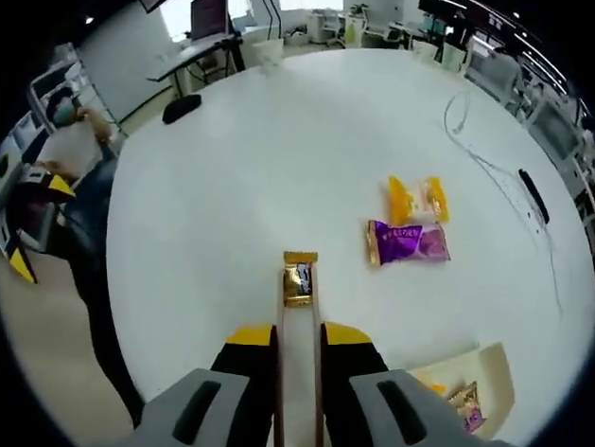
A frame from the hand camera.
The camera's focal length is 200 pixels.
**Question:** Depth check: is the small gold-wrapped snack at (x=297, y=280) in front of the white table at (x=239, y=177) from the camera's point of view?
**Answer:** Yes

**Question:** How far is it from the yellow packet at (x=417, y=200) over to the surface at (x=202, y=126) (centimeters)?
**Answer:** 34.5 cm

**Question:** Is it the case that the surface at (x=420, y=82) lies farther from the camera than the yellow packet at (x=417, y=200)?
**Answer:** Yes

**Question:** The purple packet at (x=409, y=242) and the white table at (x=239, y=177): distance (centimeters)?
**Answer:** 19.1 cm

**Question:** Along the viewing direction, how far away is the purple packet at (x=409, y=242) (centimeters)?
**Answer:** 15.1 cm

**Question:** The surface at (x=197, y=207) closer than 40 cm to the lens?
**Answer:** Yes

**Question:** Who's closer to the camera, the surface at (x=202, y=126) or the surface at (x=457, y=295)?
**Answer:** The surface at (x=457, y=295)

